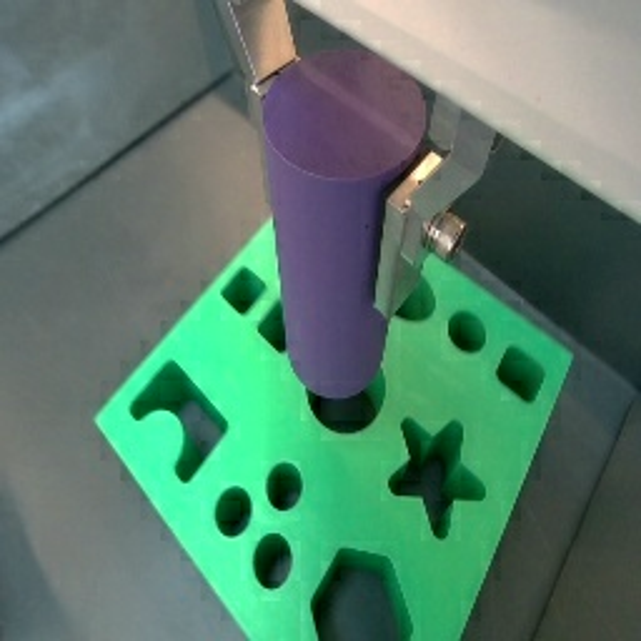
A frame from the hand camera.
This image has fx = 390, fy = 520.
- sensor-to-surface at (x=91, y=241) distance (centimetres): 38.6
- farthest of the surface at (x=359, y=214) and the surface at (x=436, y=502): surface at (x=436, y=502)
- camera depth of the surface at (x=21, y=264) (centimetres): 37.7
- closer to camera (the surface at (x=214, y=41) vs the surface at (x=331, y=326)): surface at (x=331, y=326)
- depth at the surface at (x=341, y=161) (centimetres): 10.9
